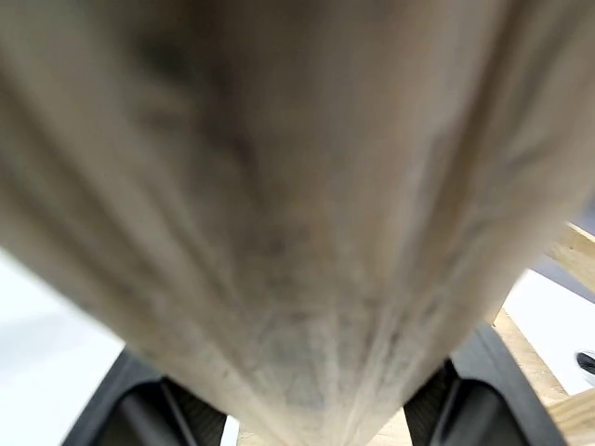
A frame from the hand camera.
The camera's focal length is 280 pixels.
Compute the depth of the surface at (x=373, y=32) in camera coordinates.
Depth: 0.036 meters.
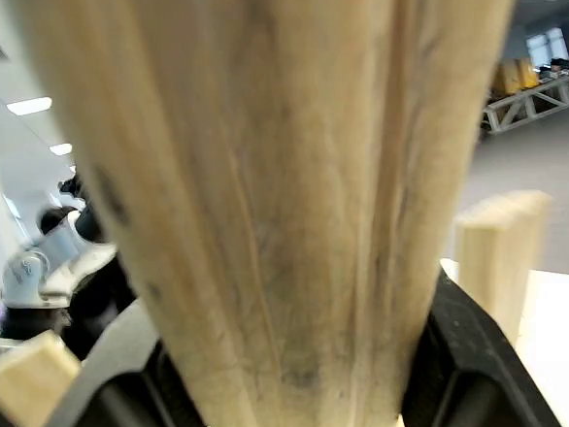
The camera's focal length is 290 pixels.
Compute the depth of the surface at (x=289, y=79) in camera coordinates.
Depth: 0.040 meters.
